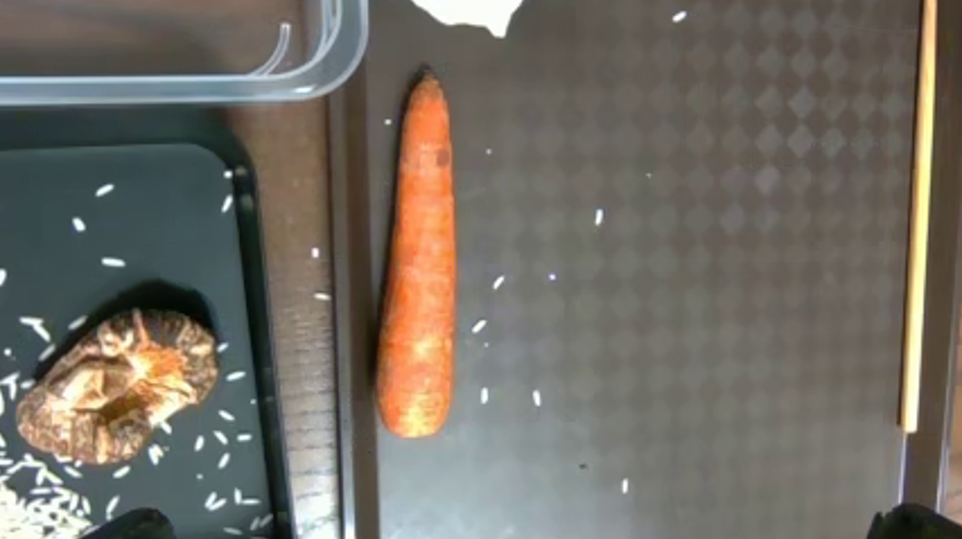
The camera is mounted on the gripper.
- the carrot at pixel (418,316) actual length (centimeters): 14.1
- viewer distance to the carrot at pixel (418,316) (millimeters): 275
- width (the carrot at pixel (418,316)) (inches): 0.9
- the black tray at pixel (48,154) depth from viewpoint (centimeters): 24.8
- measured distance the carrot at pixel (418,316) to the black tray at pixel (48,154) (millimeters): 138
